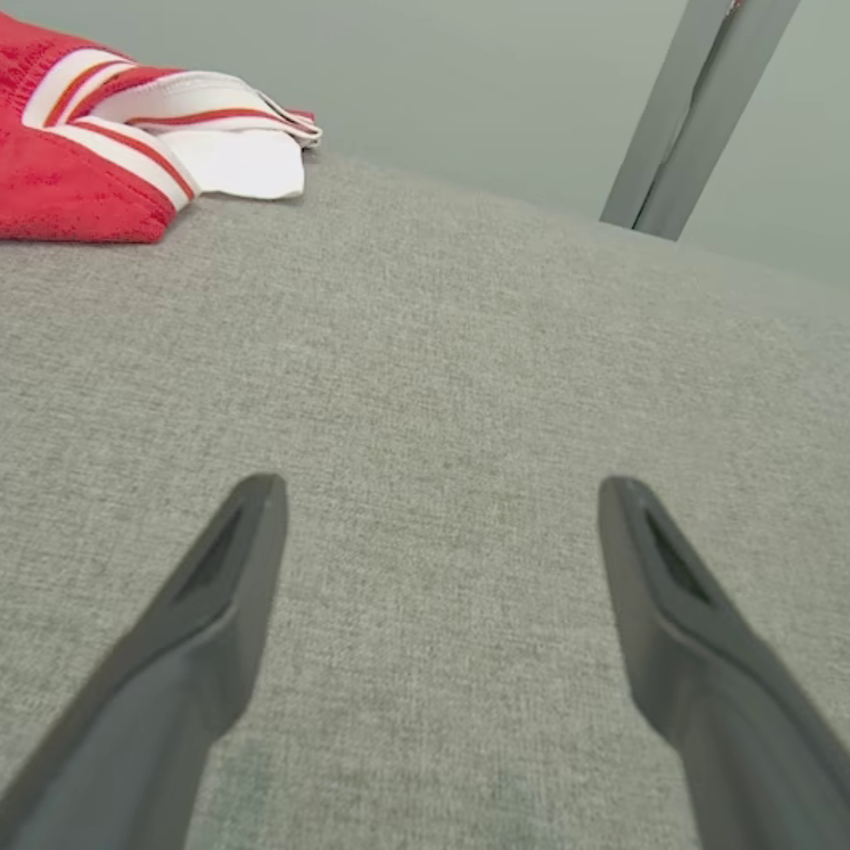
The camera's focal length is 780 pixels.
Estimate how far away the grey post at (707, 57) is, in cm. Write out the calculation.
Real size ≈ 7.8 cm
Edge pixels: (671, 40), (759, 83)
Size in pixels = √((759 - 671)² + (83 - 40)²) = 98 px
Depth = focal length × real size / size in pixels = 780 × 7.8 / 98 = 62.1 cm
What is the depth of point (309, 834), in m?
0.132
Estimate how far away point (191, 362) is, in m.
0.209
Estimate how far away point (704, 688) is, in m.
0.075
